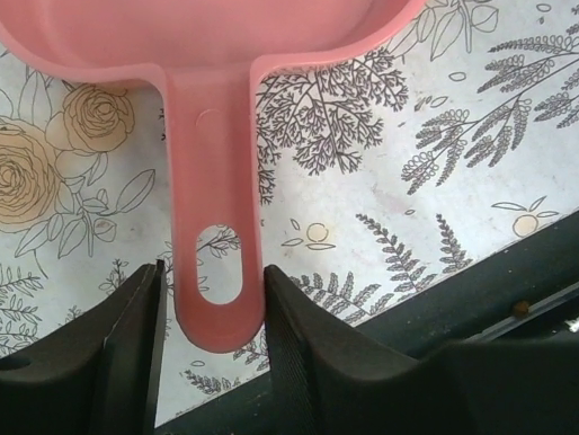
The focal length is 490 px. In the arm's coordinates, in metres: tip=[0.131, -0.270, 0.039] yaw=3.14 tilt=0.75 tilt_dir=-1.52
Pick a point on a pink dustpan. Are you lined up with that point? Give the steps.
Pink dustpan: pixel (187, 12)
Going straight down, the gripper lands at: (216, 249)
Gap right in the image ≈ -0.010 m
Gap up in the image ≈ 0.083 m
Image right, in the arm's axes = (cos(yaw), sin(yaw)) = (cos(3.14), sin(3.14)) = (-1.000, 0.002)
Image up, in the arm's axes = (-sin(yaw), cos(yaw)) = (-0.002, -1.000)
Move = gap right * image right + gap up * image up = -0.010 * (-1.000, 0.002) + 0.083 * (-0.002, -1.000) = (0.010, -0.083) m
Goal = tip + move = (0.131, -0.270) + (0.010, -0.083) = (0.141, -0.353) m
Distance to move = sqrt(0.010^2 + (-0.083)^2) = 0.084 m
Lined up (within 0.02 m)? 0.084 >= 0.02, so no
